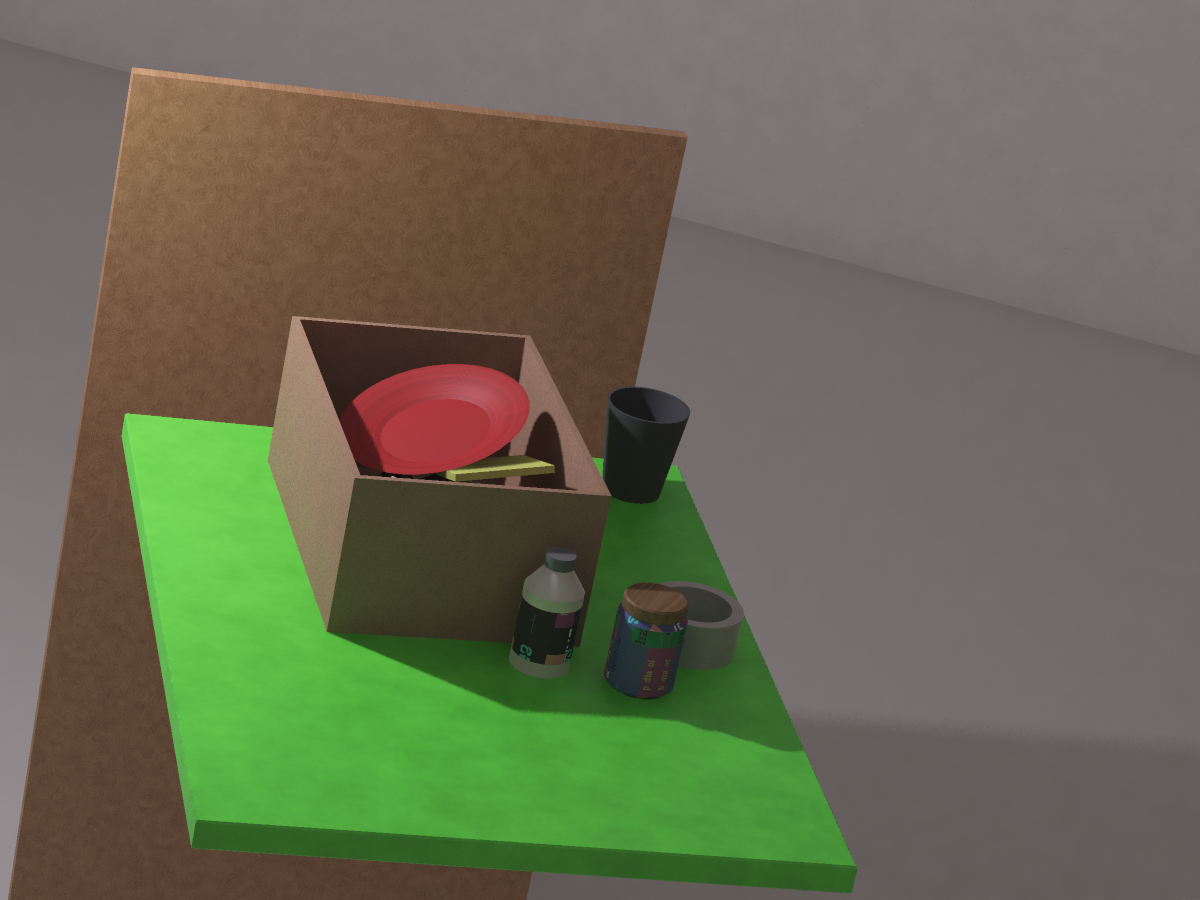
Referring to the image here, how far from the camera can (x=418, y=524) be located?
152.61 inches

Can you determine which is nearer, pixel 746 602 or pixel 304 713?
pixel 304 713

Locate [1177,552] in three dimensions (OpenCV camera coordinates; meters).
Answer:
(0.955, 0.169, 6.566)

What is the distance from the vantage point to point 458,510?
152.74 inches

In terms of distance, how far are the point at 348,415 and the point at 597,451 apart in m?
0.663

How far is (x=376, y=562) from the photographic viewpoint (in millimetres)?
3885

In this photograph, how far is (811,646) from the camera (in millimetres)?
5992

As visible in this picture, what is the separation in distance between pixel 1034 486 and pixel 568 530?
288.7 centimetres

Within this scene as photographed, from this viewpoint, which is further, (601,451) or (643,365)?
(643,365)

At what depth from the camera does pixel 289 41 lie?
758.9 centimetres

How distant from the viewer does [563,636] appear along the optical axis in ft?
12.764

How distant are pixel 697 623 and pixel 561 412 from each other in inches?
10.84

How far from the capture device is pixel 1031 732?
5.872 metres

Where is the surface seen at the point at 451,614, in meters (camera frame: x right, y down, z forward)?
(-0.147, 0.163, 3.930)

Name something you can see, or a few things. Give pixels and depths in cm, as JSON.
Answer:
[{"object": "bottle", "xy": [548, 617], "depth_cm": 387.7}, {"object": "plate", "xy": [434, 418], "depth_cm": 410.6}]

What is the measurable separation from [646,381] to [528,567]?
2.881m

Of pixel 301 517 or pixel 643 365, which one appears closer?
pixel 301 517

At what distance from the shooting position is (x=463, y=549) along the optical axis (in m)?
3.900
